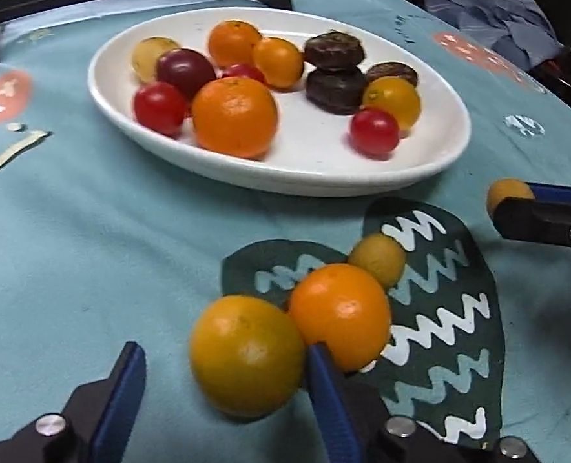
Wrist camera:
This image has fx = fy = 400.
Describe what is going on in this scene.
A shallow white dish holding round red, orange, yellow and dark brown fruit-like items sits on a teal patterned cloth. In front of it, three more round pieces lie together on the cloth: two larger orange ones and a smaller yellowish one. Dark gripper fingers reach in from the bottom edge, close to the nearest pieces.
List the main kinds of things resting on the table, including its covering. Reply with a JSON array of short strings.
["white dish", "orange round fruits", "red round fruits", "yellow round fruits", "dark brown wrinkled items", "teal patterned cloth"]
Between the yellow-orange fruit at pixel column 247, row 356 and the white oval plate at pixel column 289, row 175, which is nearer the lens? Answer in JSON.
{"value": "yellow-orange fruit"}
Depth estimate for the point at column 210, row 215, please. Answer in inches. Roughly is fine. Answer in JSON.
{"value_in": 7}
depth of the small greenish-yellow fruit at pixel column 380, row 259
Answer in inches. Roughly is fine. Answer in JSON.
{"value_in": 6}
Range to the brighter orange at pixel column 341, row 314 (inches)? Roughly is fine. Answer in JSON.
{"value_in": 5}
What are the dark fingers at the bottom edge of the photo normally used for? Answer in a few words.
Gripping and picking things up
